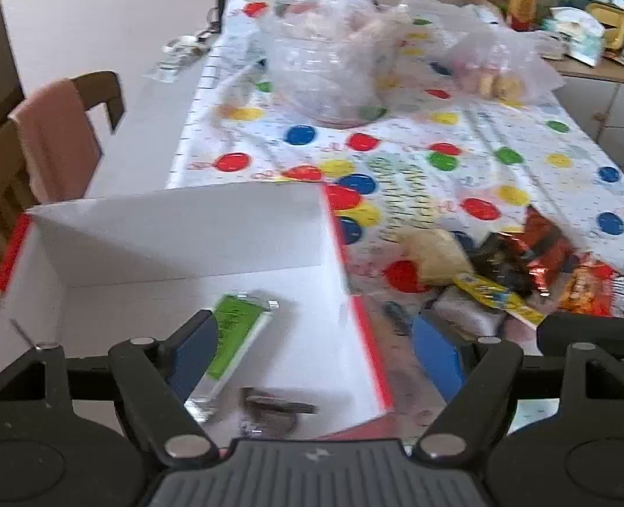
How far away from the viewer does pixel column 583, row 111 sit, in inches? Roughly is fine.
approx. 34 in
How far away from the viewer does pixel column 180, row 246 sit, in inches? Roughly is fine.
approx. 15 in
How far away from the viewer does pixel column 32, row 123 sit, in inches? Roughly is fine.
approx. 25 in
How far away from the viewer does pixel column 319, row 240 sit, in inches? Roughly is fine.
approx. 16 in
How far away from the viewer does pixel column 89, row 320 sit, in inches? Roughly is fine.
approx. 15 in
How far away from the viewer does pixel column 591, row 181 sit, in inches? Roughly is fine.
approx. 22 in
